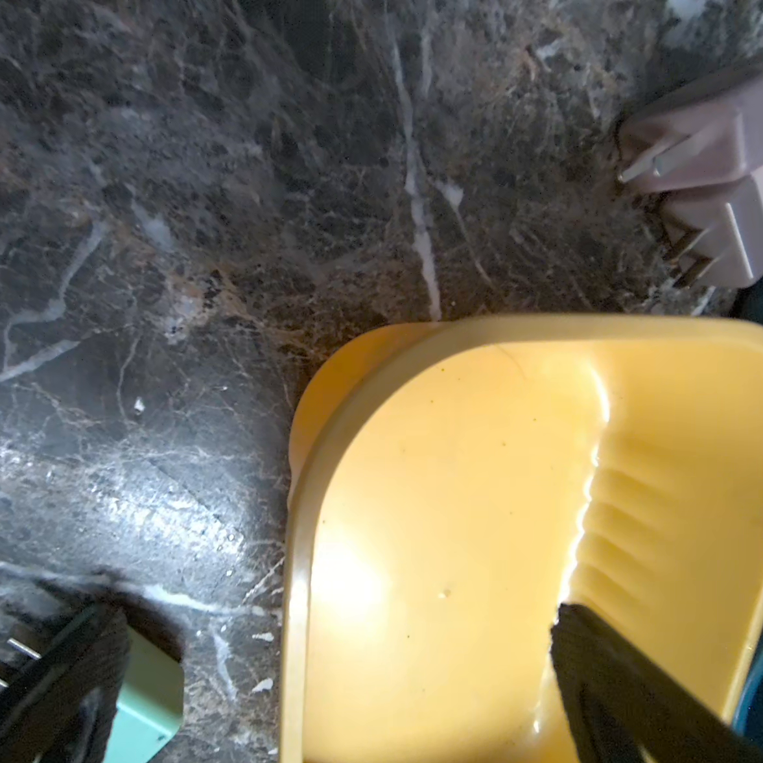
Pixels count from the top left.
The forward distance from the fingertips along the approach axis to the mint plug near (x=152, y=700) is 2 cm.
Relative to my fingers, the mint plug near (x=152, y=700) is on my left.
